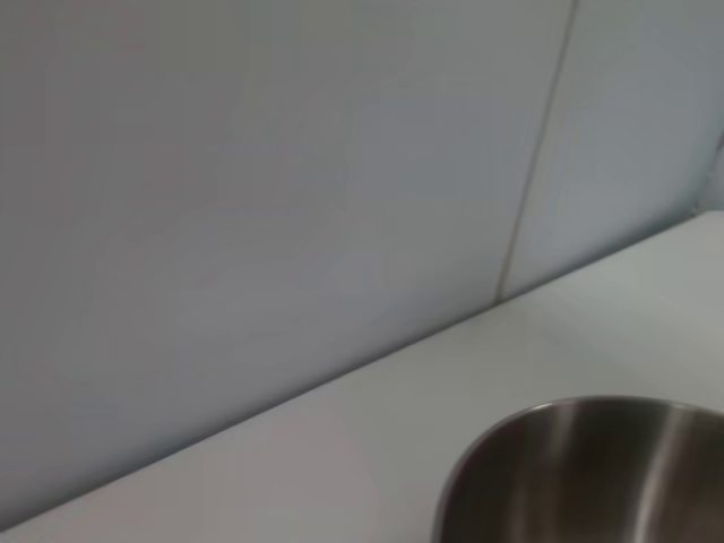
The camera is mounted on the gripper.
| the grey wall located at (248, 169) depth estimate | 347 millimetres |
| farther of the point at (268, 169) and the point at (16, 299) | the point at (268, 169) |
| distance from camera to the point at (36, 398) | 335 millimetres |
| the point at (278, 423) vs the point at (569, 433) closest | the point at (569, 433) |
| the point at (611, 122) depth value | 564 millimetres |
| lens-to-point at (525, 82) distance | 455 millimetres |
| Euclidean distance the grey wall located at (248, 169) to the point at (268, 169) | 12 millimetres |
